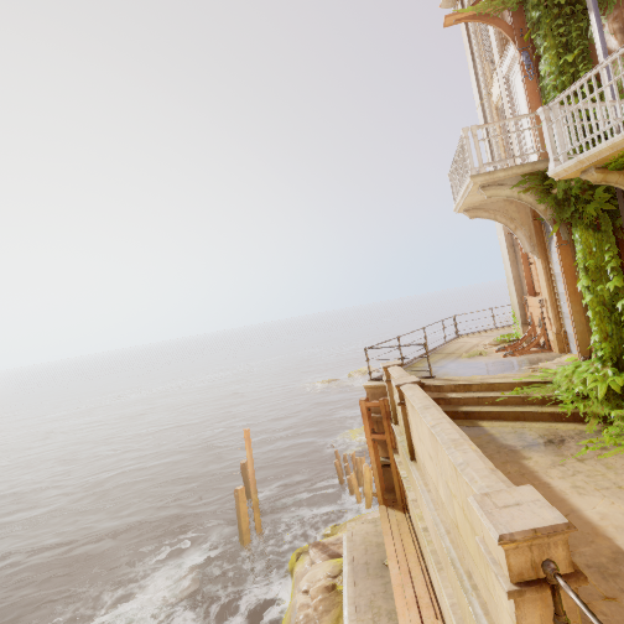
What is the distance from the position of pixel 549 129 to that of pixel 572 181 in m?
1.84

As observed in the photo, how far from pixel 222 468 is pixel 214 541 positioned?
11.2 m

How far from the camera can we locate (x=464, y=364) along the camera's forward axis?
38.4 ft

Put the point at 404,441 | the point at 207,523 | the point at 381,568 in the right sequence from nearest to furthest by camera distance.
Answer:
1. the point at 404,441
2. the point at 381,568
3. the point at 207,523

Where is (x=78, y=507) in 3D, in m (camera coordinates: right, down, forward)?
(-17.18, 14.41, 31.92)

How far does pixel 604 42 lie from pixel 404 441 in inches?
351

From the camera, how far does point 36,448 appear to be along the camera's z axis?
183ft

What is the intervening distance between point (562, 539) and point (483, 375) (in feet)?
24.3

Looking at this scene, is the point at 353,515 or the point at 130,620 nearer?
the point at 130,620

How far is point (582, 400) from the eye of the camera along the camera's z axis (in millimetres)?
7390

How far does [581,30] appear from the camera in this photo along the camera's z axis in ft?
23.7

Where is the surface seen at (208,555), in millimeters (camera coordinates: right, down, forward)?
(-5051, 12132, 21104)

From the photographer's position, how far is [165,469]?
1429 inches

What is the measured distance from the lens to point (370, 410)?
453 inches

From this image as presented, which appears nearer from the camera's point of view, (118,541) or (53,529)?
(118,541)

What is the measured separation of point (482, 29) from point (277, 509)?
25.5 m

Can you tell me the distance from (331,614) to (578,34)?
16.0 m

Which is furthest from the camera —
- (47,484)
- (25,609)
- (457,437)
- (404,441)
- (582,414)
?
(47,484)

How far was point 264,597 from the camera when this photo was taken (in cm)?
1731

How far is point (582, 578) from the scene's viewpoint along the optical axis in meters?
2.67

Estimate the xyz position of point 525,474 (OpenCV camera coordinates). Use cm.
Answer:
(319, 240, 579)

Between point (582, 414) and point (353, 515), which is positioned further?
point (353, 515)

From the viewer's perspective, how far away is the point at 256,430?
42.9 metres
